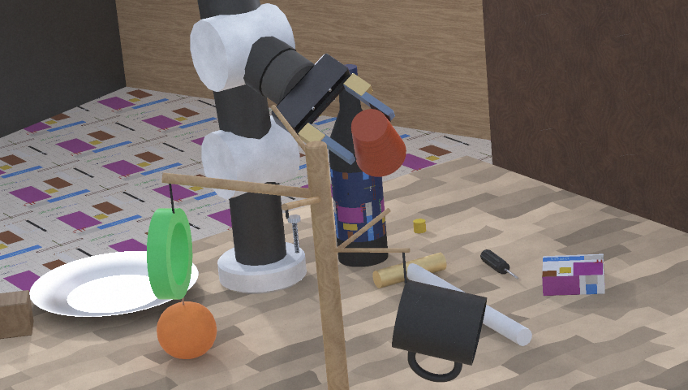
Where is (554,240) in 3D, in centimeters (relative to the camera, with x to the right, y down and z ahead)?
(32.0, 7.0, 298.8)

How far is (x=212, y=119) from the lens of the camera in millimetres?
6427

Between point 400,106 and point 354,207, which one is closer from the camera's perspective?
point 354,207

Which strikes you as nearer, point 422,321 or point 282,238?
point 422,321

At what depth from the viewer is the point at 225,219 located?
552.5 cm

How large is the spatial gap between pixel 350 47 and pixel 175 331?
11.891ft

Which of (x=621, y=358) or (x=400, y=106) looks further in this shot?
(x=400, y=106)

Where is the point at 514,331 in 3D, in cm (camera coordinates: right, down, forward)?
(22.9, 18.2, 263.3)

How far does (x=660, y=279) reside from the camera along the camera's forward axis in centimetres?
281.4

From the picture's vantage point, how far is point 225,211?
18.337 ft

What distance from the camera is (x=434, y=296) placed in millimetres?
2322

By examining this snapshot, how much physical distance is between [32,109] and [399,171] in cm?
142.5

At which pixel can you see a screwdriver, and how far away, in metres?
(496, 262), 2.882 metres

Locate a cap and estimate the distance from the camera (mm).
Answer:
[419, 226], 3061 mm

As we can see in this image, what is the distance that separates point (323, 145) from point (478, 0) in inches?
141.02

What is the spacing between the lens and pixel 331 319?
2398 millimetres

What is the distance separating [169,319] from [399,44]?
3506 millimetres

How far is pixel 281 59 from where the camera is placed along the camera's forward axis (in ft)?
8.643

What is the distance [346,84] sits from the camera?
2628 millimetres
